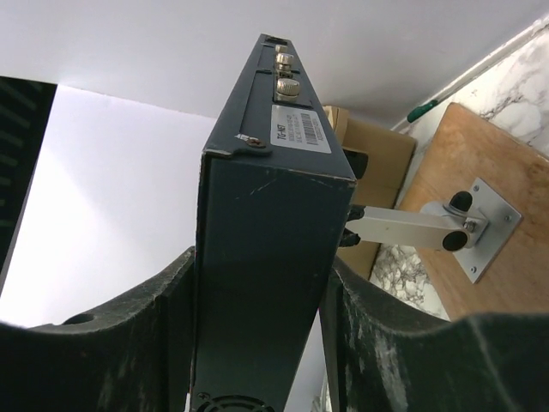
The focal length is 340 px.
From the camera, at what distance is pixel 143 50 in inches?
27.72

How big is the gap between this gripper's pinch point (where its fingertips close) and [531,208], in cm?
33.6

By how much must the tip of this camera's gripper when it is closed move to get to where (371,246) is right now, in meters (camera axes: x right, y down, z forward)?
(0.212, 0.064, 0.581)

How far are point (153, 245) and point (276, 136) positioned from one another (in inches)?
36.43

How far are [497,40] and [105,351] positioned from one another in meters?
0.613

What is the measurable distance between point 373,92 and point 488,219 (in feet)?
1.279

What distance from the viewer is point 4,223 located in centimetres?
243.5

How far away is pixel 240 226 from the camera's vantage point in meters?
0.099

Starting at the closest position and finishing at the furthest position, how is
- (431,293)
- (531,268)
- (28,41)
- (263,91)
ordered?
(263,91) → (531,268) → (431,293) → (28,41)

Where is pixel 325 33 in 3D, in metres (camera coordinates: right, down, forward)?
(0.079, -0.288, 0.548)

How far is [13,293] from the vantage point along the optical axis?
2.999ft

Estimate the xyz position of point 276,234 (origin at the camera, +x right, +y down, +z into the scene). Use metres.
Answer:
(0.000, 0.008, 0.101)

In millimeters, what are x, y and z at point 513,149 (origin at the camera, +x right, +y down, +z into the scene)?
(278, -69, 391)

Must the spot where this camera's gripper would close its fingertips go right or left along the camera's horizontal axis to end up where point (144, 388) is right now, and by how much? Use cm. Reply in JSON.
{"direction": "left", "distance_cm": 2.6}

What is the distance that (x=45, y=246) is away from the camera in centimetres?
92.8

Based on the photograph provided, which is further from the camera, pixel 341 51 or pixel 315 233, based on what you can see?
pixel 341 51

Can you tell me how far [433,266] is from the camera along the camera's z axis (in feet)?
1.636

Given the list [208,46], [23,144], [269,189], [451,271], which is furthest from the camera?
[23,144]

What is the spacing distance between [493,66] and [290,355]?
55.0 centimetres

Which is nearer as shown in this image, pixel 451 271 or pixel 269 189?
pixel 269 189

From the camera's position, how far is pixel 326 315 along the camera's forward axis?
131 millimetres

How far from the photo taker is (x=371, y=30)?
20.50 inches

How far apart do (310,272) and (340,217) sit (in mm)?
22

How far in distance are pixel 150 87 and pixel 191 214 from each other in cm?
35.9

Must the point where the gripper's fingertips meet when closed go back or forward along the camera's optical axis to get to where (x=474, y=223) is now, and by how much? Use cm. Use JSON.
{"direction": "forward", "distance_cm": 24.8}

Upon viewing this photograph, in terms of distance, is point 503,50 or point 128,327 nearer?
point 128,327

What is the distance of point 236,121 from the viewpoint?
4.41 inches
